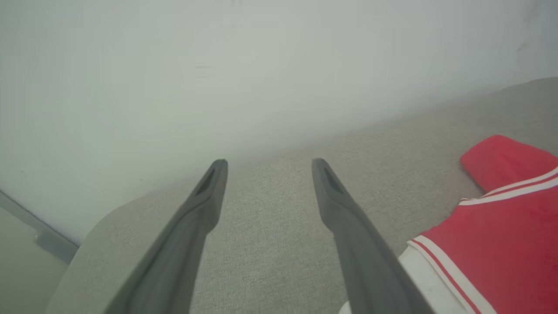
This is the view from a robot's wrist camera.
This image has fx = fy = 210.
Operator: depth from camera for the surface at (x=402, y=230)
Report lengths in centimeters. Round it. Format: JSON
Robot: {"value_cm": 24}
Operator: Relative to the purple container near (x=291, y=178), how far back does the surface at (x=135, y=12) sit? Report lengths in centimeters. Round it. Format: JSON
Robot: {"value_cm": null}
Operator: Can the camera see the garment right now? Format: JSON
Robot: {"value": true}
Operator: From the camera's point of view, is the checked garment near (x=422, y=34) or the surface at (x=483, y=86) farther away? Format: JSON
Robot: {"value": null}
